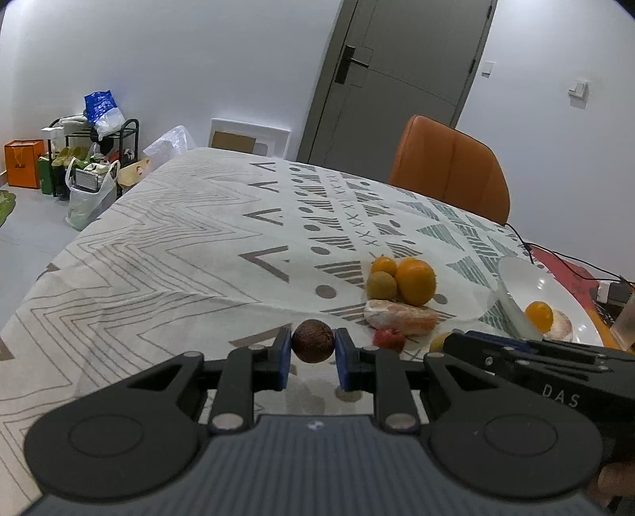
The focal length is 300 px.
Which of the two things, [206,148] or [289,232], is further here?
[206,148]

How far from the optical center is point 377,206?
425 millimetres

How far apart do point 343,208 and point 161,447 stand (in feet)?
1.199

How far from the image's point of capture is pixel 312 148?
64.20 inches

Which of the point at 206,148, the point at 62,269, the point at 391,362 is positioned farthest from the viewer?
the point at 206,148

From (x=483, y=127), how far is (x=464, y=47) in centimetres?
56.0

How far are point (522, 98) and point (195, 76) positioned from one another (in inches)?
68.05

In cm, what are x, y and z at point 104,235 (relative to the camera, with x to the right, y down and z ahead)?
(-19.2, -2.6, 21.8)

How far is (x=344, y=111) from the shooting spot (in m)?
1.510

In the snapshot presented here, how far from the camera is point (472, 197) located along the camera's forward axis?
831 millimetres

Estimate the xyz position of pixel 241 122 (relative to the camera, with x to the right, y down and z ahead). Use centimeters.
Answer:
(-41.0, -79.4, 147.6)

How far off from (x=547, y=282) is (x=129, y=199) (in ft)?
1.854

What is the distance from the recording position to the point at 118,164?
4.053 feet

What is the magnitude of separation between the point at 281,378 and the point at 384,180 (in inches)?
71.63

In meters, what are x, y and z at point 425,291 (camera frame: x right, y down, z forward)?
(0.097, 0.024, 0.247)

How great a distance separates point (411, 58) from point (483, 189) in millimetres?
1069

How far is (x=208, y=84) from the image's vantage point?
1342mm

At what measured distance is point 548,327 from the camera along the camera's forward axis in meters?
0.252

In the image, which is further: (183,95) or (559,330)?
(183,95)

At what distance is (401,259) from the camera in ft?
1.035

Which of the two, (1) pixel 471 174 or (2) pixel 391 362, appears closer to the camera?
(2) pixel 391 362

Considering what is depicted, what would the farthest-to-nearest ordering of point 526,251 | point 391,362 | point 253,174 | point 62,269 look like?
point 526,251 > point 253,174 > point 62,269 > point 391,362

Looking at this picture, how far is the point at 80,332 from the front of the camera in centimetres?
14.3
